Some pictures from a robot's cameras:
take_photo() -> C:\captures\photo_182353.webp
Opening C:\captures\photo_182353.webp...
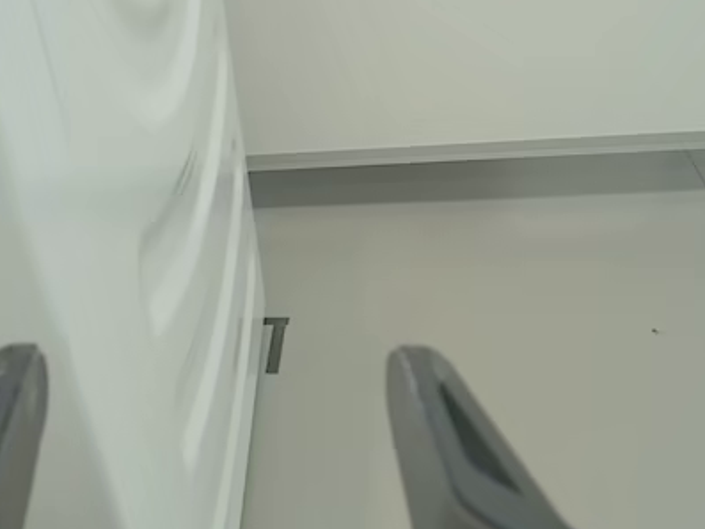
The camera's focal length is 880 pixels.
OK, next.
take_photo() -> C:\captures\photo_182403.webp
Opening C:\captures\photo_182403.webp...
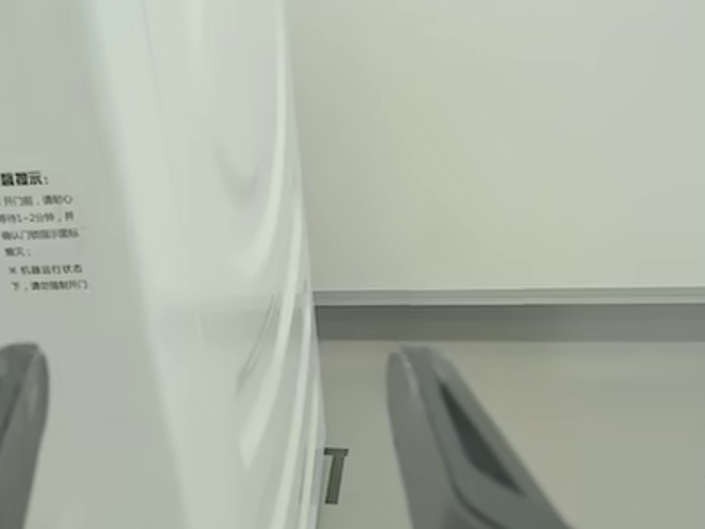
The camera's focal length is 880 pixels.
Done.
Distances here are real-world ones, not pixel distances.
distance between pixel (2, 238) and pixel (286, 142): 0.343 meters
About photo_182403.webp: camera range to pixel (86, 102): 0.251 meters
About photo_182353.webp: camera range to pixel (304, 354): 0.765 meters
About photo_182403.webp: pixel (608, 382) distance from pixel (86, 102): 0.777 meters
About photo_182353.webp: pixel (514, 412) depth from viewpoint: 0.700 meters
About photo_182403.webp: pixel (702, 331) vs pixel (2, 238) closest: pixel (2, 238)
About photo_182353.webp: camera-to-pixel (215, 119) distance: 0.563 meters
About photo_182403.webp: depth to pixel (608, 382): 0.936 meters
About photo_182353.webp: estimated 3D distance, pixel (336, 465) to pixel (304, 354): 0.131 meters
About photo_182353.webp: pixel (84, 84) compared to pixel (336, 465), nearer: pixel (84, 84)
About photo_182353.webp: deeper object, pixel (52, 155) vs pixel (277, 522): pixel (277, 522)
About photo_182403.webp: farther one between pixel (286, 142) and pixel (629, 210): pixel (629, 210)
